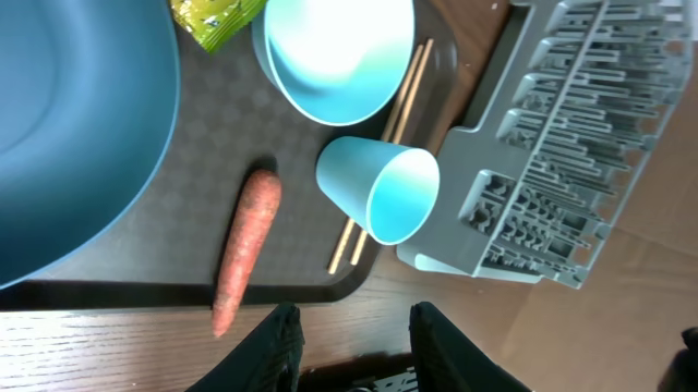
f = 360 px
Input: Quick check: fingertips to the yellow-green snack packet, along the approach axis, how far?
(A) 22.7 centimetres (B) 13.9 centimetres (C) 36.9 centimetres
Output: (B) 13.9 centimetres
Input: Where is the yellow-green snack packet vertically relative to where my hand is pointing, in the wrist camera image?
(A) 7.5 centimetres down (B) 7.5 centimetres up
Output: (B) 7.5 centimetres up
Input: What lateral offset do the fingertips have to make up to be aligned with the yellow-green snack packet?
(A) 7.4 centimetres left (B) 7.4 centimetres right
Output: (A) 7.4 centimetres left
